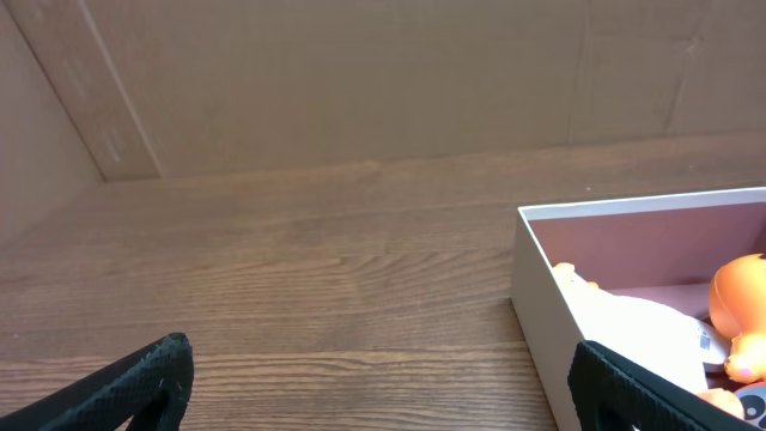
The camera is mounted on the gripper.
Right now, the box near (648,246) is 29.4cm from the gripper tips.
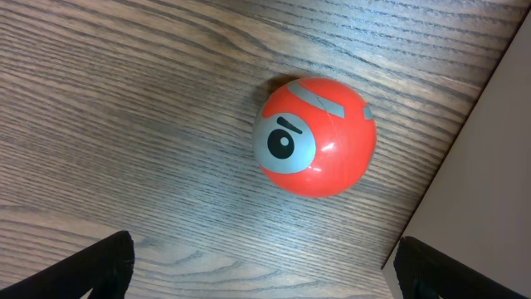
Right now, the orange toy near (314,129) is 4.8cm from the gripper tips.
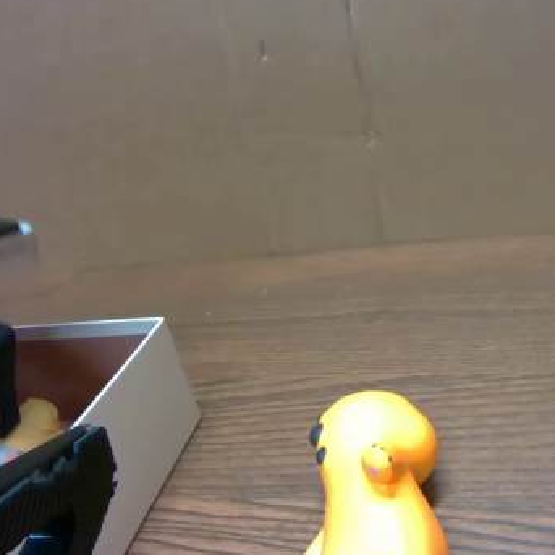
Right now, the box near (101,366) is 34.2cm from the gripper tips.
